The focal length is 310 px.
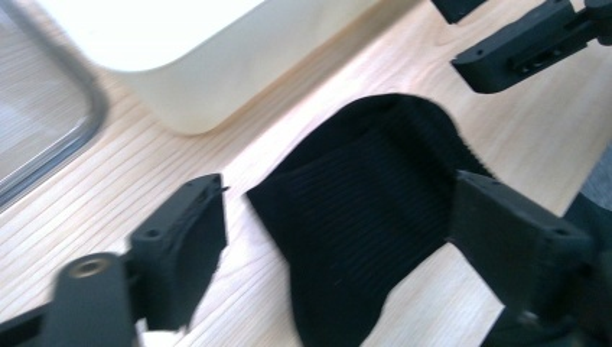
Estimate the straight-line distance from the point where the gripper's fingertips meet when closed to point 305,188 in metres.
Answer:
0.06

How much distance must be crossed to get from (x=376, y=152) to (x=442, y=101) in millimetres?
77

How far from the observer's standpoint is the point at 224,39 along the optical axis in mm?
145

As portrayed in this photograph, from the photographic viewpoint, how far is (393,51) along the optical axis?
234mm

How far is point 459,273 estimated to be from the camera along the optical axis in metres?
0.18

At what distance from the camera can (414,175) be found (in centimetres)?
18.4

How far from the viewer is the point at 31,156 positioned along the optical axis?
193mm

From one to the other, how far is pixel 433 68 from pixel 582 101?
0.11 meters

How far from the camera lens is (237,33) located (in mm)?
149

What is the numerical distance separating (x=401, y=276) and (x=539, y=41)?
128mm

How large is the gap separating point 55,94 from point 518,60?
0.27 metres

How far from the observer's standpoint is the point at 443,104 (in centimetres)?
22.0

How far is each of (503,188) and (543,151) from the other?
0.17 meters

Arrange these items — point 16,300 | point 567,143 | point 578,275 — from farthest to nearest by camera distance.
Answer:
point 567,143
point 16,300
point 578,275

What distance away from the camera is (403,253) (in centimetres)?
17.9

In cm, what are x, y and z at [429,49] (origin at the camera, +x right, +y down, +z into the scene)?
(9.3, -9.4, 23.7)

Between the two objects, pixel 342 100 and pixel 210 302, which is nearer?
pixel 210 302

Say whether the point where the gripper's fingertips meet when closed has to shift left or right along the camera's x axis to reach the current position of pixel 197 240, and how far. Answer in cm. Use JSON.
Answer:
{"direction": "left", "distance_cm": 3.7}

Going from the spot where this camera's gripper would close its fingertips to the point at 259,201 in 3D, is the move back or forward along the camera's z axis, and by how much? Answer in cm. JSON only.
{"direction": "forward", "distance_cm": 5.7}

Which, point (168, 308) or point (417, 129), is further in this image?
point (417, 129)

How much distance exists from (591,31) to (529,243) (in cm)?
9.7

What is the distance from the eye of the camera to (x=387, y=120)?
0.604ft

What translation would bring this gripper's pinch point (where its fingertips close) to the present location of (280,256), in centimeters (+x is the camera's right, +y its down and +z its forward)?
(-2.4, 4.0, 6.5)

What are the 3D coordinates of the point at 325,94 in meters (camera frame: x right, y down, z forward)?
(0.013, -0.055, 0.219)

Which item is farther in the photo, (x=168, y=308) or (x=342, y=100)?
(x=342, y=100)

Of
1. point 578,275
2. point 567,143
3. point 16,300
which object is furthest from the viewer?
point 567,143

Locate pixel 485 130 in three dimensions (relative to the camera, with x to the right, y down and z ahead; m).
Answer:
(0.124, -0.030, 0.215)
